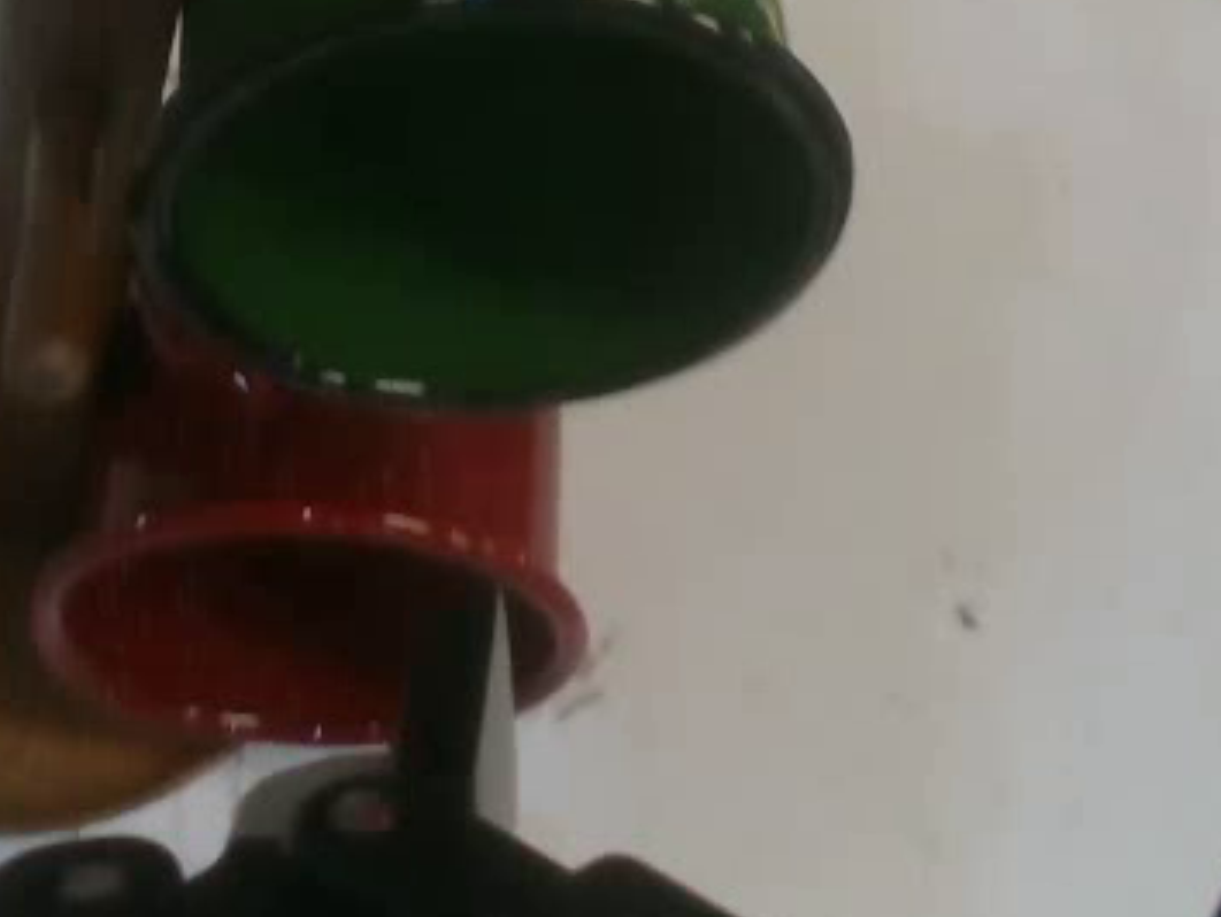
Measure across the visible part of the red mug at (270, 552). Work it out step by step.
Actual size ≈ 8.4 cm
Edge pixels: (93, 518), (580, 613)
Apparent size = √((580 − 93)² + (613 − 518)²) = 496 px
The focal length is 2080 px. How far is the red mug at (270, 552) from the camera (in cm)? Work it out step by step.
Distance from the camera = focal length × actual size / apparent size = 2080 × 8.4 / 496 = 35.2 cm
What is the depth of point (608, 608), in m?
0.488
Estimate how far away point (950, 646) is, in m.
0.510
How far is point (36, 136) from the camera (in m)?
0.271
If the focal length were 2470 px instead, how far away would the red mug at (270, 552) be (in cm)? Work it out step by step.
Distance from the camera = focal length × actual size / apparent size = 2470 × 8.4 / 496 = 41.8 cm
